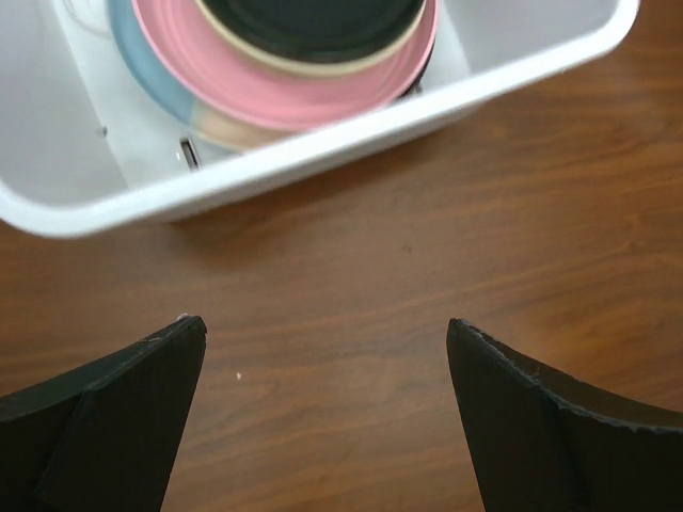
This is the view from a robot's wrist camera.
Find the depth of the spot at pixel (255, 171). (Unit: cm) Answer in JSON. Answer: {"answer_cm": 18.7}
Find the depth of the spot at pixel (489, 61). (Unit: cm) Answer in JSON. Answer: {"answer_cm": 33.8}
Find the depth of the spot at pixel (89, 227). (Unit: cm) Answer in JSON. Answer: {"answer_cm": 17.4}
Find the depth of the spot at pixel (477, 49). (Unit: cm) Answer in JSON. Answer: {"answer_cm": 34.7}
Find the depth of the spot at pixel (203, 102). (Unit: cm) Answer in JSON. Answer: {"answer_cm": 26.3}
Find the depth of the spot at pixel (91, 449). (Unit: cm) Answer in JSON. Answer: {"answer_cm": 8.2}
